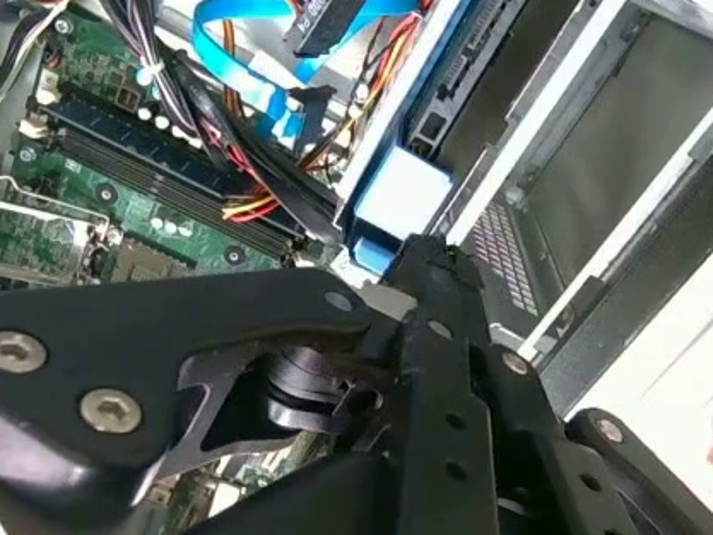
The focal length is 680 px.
The point at (640,23) — depth? Answer: 32.6 centimeters
The point at (327,484) — depth? Answer: 7.9 centimeters
The point at (479,264) — depth? Answer: 27.3 centimeters
The point at (621,352) — depth? Answer: 21.5 centimeters
